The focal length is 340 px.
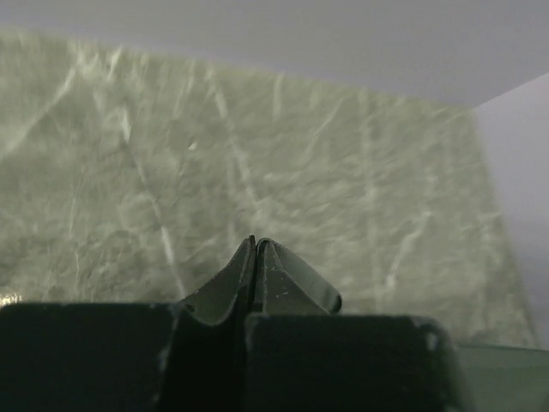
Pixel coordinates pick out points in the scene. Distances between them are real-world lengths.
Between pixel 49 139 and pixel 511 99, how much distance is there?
75.8 centimetres

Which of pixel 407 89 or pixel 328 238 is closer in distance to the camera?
pixel 328 238

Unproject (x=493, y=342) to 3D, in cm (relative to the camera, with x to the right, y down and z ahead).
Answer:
(35.0, 21.4, 52.7)

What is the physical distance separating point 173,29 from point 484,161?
629 millimetres

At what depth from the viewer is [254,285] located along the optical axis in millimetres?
97

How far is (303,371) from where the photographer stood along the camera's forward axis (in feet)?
0.099

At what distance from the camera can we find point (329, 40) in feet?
1.203

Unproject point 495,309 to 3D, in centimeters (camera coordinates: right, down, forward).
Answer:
(37.0, 16.9, 55.3)

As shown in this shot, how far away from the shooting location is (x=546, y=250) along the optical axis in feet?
2.005

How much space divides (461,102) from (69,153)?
2.191 ft

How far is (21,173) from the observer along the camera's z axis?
237 millimetres

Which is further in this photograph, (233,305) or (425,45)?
(425,45)

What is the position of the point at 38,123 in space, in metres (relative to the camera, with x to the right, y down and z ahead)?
(-0.177, -0.064, 0.250)

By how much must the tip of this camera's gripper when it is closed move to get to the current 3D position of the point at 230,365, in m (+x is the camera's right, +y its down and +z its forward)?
(-0.001, 0.008, -0.094)

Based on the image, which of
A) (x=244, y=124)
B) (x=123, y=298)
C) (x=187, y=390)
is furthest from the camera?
(x=244, y=124)

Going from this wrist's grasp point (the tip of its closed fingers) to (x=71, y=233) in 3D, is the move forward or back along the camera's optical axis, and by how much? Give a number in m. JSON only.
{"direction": "forward", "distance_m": 0.097}

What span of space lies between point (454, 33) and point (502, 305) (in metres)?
0.447

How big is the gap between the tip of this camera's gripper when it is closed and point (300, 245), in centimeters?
21.4

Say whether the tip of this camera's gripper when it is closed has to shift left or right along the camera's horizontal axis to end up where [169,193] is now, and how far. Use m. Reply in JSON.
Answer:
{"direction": "left", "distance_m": 0.085}

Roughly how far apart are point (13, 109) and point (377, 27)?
348 mm

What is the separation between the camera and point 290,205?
1.198 feet

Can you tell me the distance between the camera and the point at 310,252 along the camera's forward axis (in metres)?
0.365

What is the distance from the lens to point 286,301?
0.082m

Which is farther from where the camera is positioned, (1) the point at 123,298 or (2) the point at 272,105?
(2) the point at 272,105

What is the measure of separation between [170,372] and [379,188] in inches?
17.72

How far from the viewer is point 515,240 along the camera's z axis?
65.0cm

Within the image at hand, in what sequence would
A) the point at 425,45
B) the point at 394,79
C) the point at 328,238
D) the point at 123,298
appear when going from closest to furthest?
the point at 123,298, the point at 328,238, the point at 425,45, the point at 394,79
